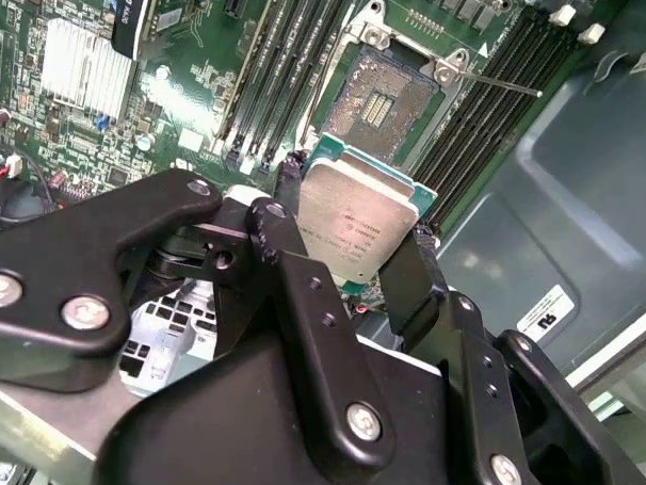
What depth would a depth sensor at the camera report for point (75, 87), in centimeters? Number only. 23.6
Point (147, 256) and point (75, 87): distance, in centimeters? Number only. 19.9
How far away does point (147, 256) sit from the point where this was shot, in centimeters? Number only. 9.2
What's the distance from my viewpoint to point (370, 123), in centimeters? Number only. 25.6
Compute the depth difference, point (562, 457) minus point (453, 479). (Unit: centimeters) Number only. 2.2
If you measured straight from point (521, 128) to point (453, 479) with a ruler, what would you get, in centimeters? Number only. 24.4
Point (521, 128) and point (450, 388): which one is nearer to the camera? point (450, 388)
